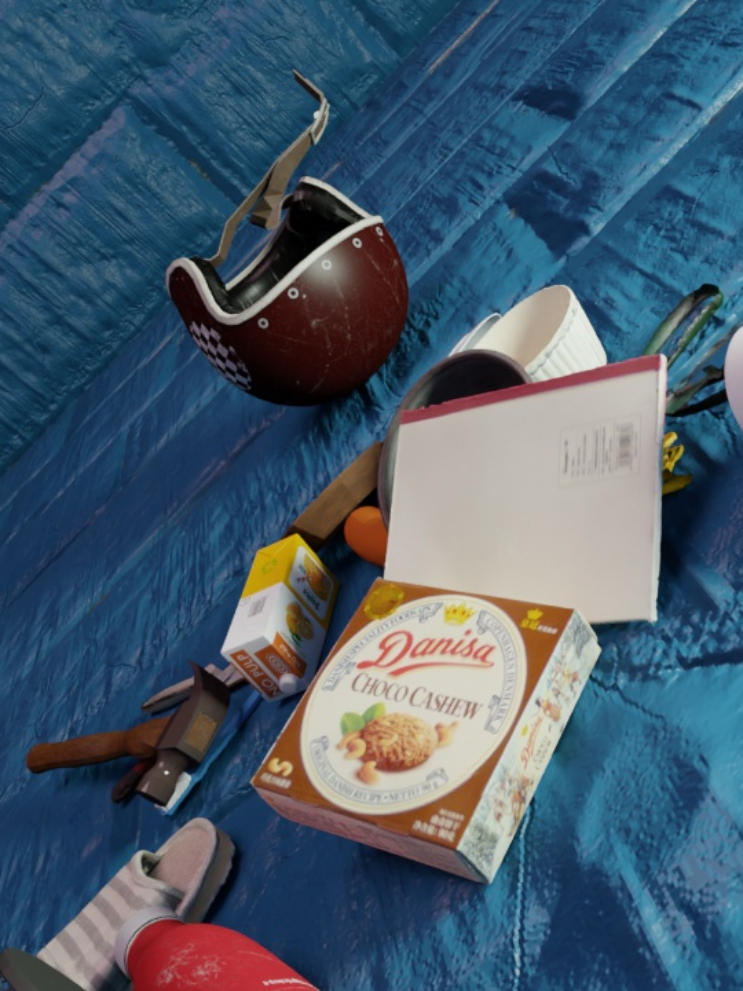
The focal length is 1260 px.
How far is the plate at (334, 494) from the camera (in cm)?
103.6
